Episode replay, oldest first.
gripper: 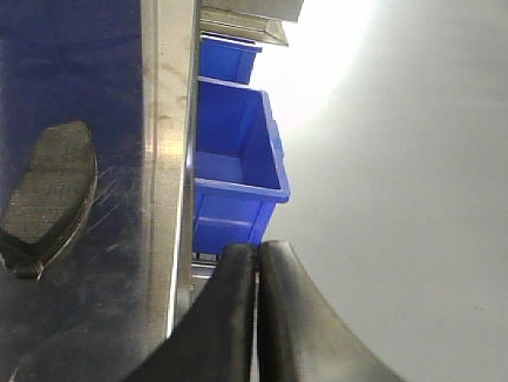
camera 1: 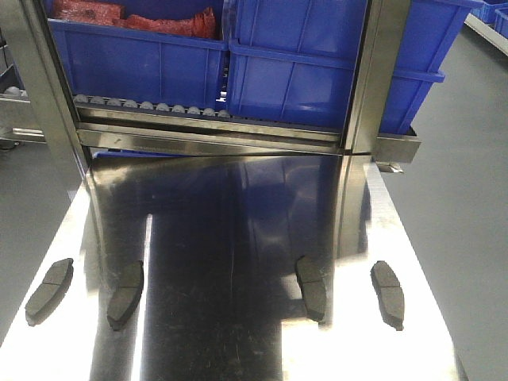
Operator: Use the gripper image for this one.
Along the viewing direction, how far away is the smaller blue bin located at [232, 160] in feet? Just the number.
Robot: 4.4
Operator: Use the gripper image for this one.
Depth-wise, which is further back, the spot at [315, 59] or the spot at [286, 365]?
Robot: spot at [315, 59]
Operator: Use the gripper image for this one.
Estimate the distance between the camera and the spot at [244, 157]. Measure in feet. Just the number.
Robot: 4.3
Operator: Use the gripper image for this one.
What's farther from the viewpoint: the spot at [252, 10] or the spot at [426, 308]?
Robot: spot at [426, 308]
